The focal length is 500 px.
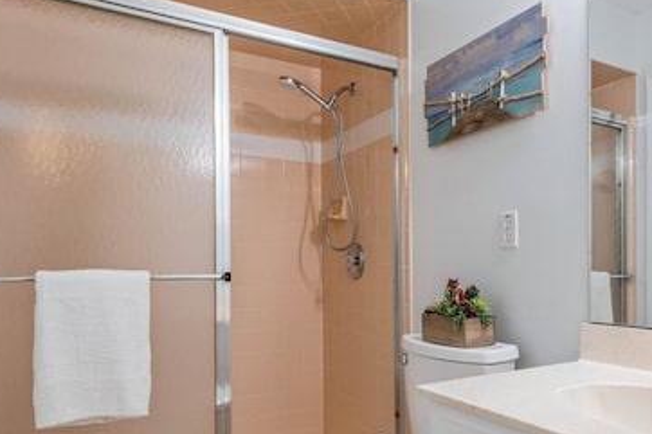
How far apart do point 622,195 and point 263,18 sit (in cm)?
173

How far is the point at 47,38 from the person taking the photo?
1.70 meters

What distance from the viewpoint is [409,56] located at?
2.12 metres

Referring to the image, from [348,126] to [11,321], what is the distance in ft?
5.31

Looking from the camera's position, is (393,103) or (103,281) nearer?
(103,281)

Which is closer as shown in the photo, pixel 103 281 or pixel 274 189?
pixel 103 281

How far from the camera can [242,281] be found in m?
2.56

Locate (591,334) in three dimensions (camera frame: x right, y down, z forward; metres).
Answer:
(0.69, 0.30, 1.22)

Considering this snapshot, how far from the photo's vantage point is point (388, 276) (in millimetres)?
2153

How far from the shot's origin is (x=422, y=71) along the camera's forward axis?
6.68 feet

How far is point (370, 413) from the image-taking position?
86.4 inches

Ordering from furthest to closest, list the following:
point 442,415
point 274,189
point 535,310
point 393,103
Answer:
1. point 274,189
2. point 393,103
3. point 535,310
4. point 442,415

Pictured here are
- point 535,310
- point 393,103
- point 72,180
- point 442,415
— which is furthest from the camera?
point 393,103

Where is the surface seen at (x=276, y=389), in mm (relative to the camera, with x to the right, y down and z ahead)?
(-247, 893, 2550)

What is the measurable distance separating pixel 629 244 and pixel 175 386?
1.46 meters

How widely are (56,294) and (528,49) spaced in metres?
1.56

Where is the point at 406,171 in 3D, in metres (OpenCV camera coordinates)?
(0.34, -0.18, 2.09)

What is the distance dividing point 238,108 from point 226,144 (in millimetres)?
842

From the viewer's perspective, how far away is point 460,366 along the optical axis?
4.63ft

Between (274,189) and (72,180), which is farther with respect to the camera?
(274,189)

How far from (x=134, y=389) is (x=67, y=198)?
62 centimetres

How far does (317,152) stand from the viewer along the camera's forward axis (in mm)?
2799

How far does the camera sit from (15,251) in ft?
5.20
